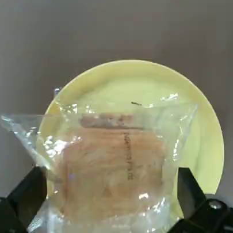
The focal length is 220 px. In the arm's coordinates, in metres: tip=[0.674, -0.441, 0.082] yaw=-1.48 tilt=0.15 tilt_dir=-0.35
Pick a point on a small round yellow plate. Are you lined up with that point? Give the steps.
Small round yellow plate: at (206, 144)
Spot straight below the gripper: (113, 170)
Offset right in the image ≈ 0.097 m
Offset up in the image ≈ 0.003 m
Image right, in the arm's axes = (cos(yaw), sin(yaw)) = (cos(-1.48), sin(-1.48)) = (0.091, -0.996)
Image up, in the arm's axes = (-sin(yaw), cos(yaw)) = (0.996, 0.091)
Move = offset right × image right + offset up × image up = 0.097 × (0.091, -0.996) + 0.003 × (0.996, 0.091) = (0.012, -0.096) m
Goal = tip + move = (0.674, -0.441) + (0.012, -0.096) = (0.686, -0.537) m
Distance to move = √(0.012² + (-0.096)²) = 0.097 m
Lined up (within 0.02 m)? 0.097 ≥ 0.02, so no
